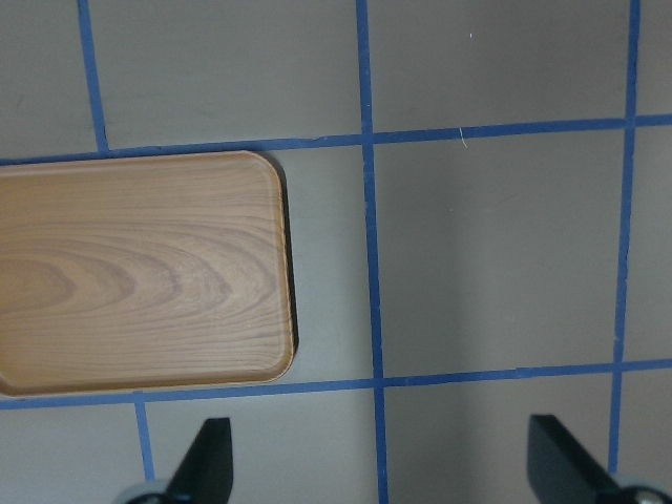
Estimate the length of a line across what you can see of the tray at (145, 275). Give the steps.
Actual size ≈ 22.4 cm
Edge pixels: (136, 158), (149, 387)
Size in the image = sqrt((149 - 136)^2 + (387 - 158)^2) = 229 px
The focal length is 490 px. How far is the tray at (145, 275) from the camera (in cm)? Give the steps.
Distance from the camera = focal length * actual size / size in the image = 490 * 22.4 / 229 = 47.9 cm
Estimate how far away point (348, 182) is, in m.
0.45
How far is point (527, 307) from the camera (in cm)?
47.5
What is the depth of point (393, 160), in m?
0.45
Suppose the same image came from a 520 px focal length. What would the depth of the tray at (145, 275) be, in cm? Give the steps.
Distance from the camera = focal length * actual size / size in the image = 520 * 22.4 / 229 = 50.9 cm
